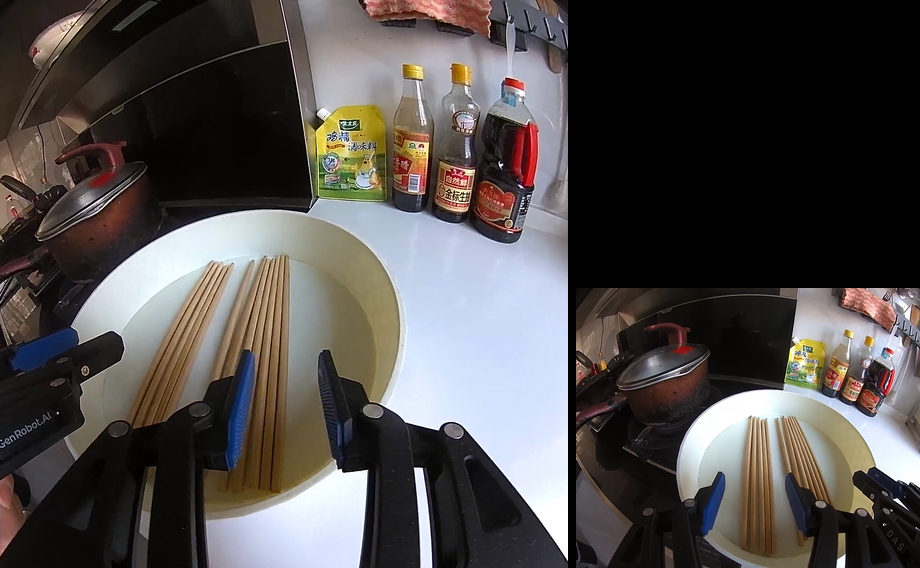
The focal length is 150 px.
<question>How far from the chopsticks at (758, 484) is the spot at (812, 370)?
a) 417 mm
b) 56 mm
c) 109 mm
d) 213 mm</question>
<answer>a</answer>
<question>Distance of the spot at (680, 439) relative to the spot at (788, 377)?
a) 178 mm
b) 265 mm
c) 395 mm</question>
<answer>c</answer>
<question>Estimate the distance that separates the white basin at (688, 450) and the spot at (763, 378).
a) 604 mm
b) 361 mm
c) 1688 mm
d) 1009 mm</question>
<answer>b</answer>
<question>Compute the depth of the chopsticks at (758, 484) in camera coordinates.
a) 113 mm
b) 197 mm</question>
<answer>b</answer>
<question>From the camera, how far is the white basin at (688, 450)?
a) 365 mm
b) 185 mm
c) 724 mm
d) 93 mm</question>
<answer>b</answer>
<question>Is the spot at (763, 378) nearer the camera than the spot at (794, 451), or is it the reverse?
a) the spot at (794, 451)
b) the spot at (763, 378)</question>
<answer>a</answer>
